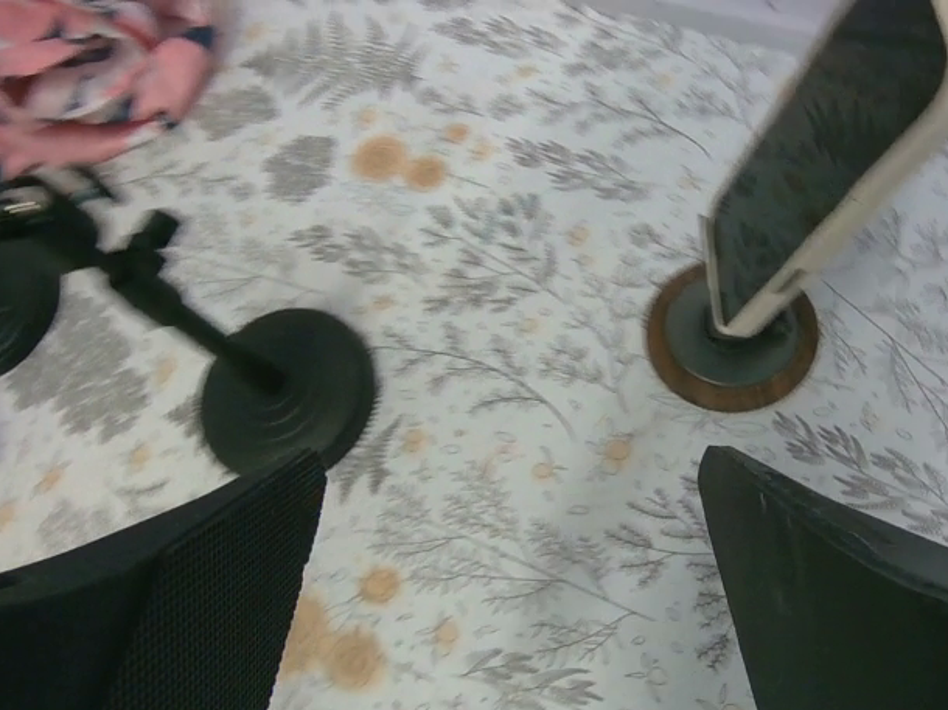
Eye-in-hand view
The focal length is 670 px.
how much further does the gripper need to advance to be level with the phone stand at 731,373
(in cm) Something like 15.2 centimetres.
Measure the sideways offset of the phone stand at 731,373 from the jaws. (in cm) For the phone stand at 731,373: 11.6 centimetres right.
